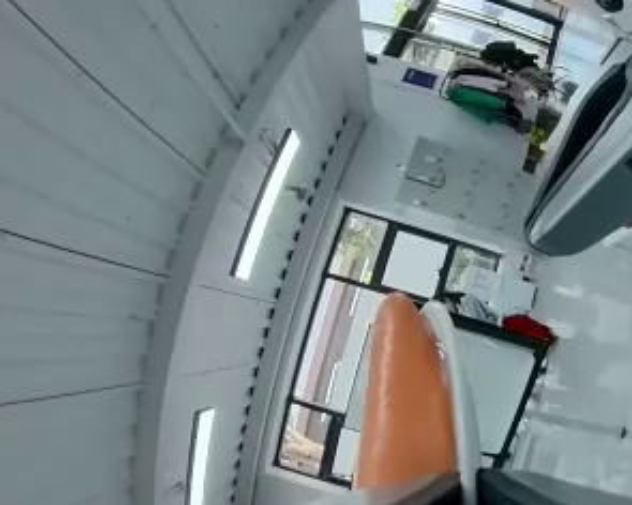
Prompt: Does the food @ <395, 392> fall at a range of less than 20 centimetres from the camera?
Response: Yes

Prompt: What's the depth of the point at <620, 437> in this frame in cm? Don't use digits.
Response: Ninety-four centimetres

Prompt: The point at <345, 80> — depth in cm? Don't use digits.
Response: Four hundred three centimetres

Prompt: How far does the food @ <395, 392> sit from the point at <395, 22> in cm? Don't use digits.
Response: Six hundred ninety-four centimetres

